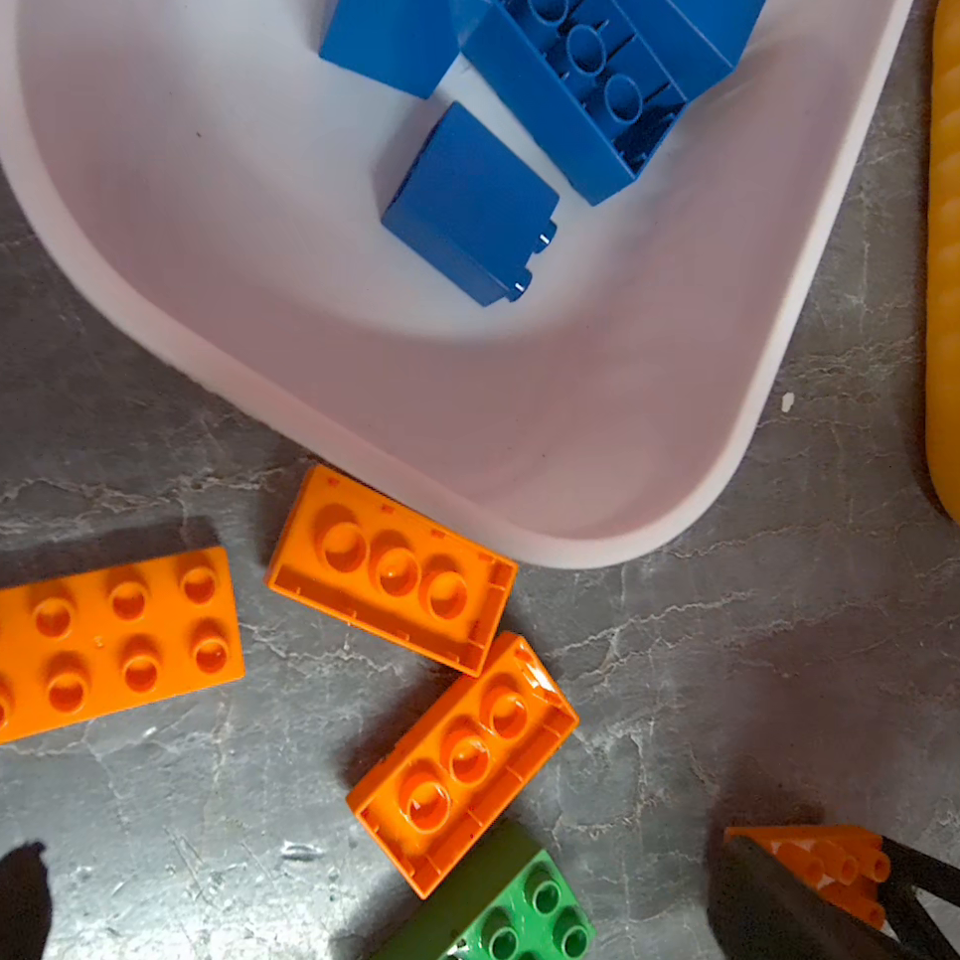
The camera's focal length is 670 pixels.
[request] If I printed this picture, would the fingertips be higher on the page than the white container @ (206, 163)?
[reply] No.
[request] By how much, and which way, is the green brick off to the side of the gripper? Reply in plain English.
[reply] I'd say 3.2 centimetres to the right.
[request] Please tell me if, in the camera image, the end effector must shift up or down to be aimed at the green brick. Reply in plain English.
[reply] Down, toward the green brick.
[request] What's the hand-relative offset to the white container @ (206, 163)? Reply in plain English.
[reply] 4.2 centimetres to the left, 8.2 centimetres up and 12.8 centimetres forward to get there.
